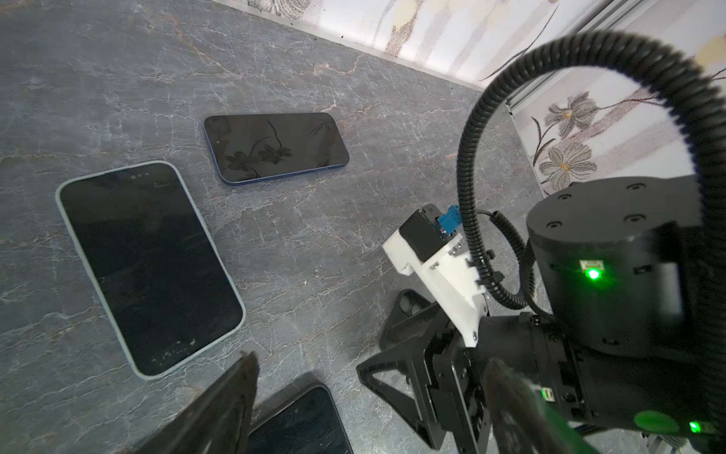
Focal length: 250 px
How far does the phone at (142, 238) sit from the gripper fingertips?
204 mm

